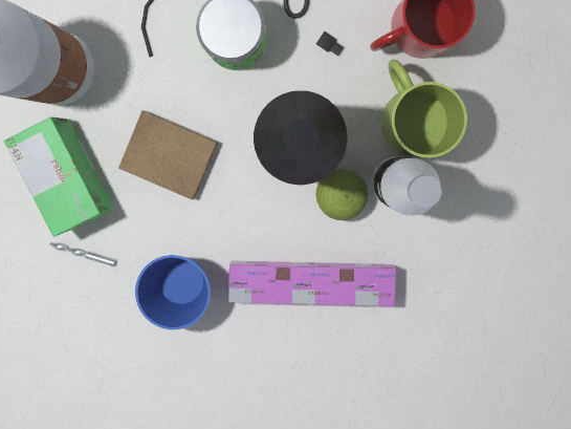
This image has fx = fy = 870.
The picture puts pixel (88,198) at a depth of 966 mm.
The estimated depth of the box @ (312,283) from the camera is 1017 mm.
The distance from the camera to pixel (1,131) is 1044 mm.
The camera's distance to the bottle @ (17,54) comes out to 784 mm.
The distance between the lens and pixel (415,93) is 1034 mm.
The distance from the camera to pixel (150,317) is 981 mm.
